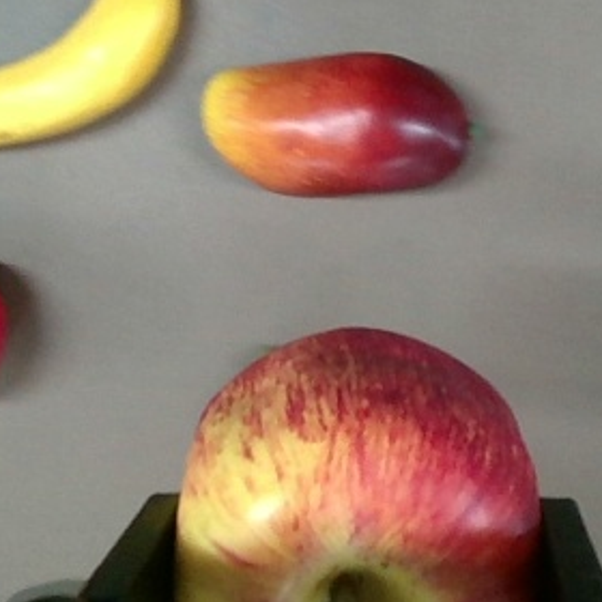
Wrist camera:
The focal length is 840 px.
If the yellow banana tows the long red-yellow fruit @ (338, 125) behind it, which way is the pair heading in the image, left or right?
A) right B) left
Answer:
B
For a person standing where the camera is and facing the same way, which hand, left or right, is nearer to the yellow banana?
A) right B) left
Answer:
B
